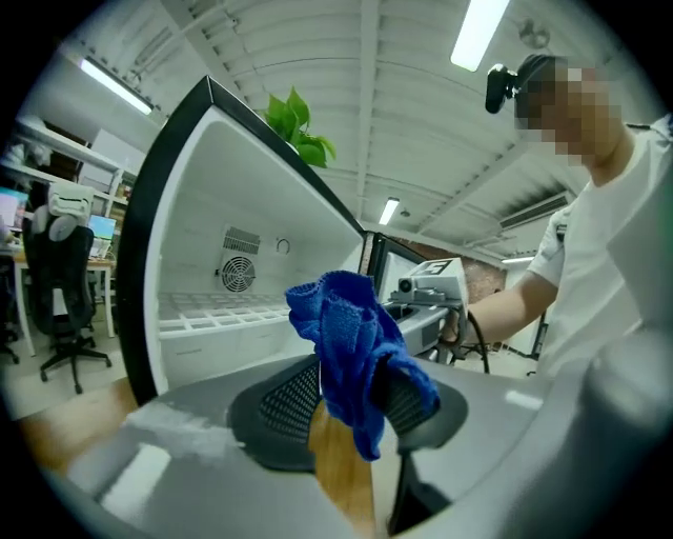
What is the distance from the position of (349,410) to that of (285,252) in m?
0.422

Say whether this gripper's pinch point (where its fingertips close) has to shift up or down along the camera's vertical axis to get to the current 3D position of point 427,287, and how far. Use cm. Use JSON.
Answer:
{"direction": "up", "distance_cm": 3.4}

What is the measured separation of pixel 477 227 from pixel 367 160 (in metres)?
2.732

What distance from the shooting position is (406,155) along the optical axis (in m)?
1.814

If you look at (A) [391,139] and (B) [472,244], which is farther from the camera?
(B) [472,244]

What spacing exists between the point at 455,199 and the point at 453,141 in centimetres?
117.3

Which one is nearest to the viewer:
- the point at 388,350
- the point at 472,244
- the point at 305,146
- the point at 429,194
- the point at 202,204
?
the point at 388,350

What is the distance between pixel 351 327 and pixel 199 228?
0.327m

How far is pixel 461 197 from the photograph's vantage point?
2.116 m

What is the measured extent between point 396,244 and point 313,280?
0.252m

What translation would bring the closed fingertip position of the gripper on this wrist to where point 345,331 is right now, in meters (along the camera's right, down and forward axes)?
(-0.006, -0.017, -0.014)

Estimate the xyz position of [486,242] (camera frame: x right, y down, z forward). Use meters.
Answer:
(3.363, -0.722, 2.927)

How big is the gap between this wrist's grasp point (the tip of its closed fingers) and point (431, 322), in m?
0.095

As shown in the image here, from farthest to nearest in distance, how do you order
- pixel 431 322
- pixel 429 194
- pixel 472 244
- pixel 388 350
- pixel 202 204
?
pixel 472 244
pixel 429 194
pixel 202 204
pixel 431 322
pixel 388 350

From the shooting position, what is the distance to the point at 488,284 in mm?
3487

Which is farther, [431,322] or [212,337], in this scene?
[212,337]

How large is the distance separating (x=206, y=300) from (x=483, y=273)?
530.0 centimetres

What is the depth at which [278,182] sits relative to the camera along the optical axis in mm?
176

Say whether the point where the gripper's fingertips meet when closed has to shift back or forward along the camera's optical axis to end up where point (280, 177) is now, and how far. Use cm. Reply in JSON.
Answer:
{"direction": "forward", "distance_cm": 5.5}

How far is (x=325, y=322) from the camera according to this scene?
9.8 centimetres

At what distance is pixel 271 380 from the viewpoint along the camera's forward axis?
0.068 m

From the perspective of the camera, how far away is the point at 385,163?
6.905 ft

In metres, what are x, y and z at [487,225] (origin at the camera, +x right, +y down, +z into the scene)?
(3.012, -0.992, 2.546)

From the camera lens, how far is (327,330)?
9.7 centimetres

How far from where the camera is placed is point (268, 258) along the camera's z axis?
0.397 m

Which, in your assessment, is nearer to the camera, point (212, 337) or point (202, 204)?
point (202, 204)

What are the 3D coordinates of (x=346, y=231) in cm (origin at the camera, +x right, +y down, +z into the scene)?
(0.9, -9.3, 34.0)
